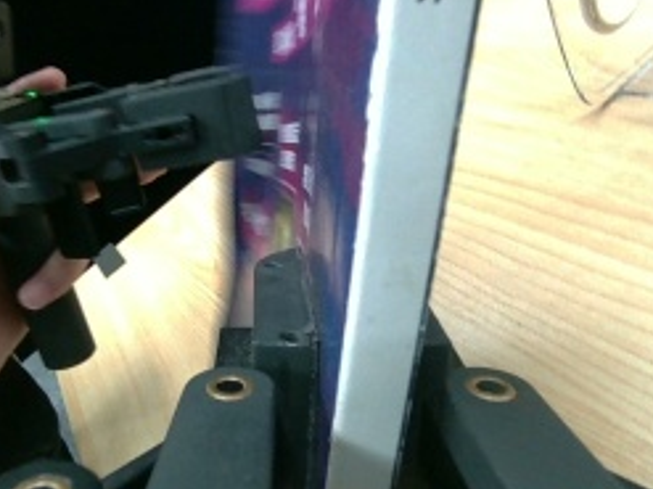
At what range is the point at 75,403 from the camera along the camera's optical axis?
354mm

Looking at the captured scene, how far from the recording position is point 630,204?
10.05 inches

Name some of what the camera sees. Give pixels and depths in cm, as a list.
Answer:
- magazine (395, 236): 5.8 cm

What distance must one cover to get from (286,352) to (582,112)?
11.18 inches

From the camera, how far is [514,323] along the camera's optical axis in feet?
0.797

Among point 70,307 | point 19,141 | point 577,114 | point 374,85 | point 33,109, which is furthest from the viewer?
point 577,114

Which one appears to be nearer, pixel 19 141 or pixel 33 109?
pixel 19 141

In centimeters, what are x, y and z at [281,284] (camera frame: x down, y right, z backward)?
(0.7, -0.8, -9.8)

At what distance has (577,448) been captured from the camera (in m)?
0.063

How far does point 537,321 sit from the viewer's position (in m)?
0.238

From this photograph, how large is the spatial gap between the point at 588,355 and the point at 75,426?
0.285 metres

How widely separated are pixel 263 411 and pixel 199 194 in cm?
42.8

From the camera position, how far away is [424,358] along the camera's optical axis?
0.265ft

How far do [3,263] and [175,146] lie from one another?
0.361 feet

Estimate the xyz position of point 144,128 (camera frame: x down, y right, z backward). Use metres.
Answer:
(-0.036, -0.056, -0.173)

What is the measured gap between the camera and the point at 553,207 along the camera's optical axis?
27.6cm

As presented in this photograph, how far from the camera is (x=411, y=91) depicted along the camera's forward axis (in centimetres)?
5.4

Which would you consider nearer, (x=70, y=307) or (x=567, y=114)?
(x=70, y=307)
